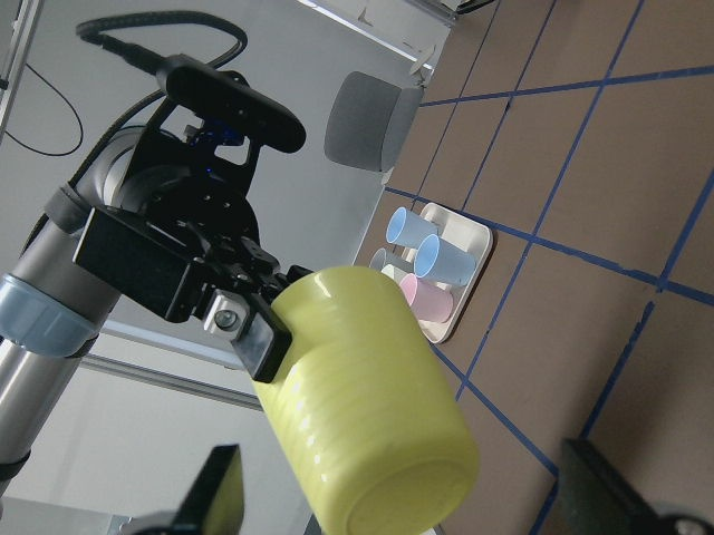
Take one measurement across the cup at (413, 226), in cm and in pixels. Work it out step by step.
Real span ~ 6.8 cm
Opposite edges: (403, 246), (419, 215)
Span in pixels = sqrt((419 - 403)**2 + (246 - 215)**2) = 35 px
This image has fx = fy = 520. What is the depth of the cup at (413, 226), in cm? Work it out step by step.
Distance = focal length * real span / span in pixels = 520 * 6.8 / 35 = 101.0 cm
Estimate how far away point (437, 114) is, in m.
1.26
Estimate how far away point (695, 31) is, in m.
0.60
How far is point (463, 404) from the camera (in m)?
0.79
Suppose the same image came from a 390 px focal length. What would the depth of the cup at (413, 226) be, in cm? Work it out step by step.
Distance = focal length * real span / span in pixels = 390 * 6.8 / 35 = 75.8 cm
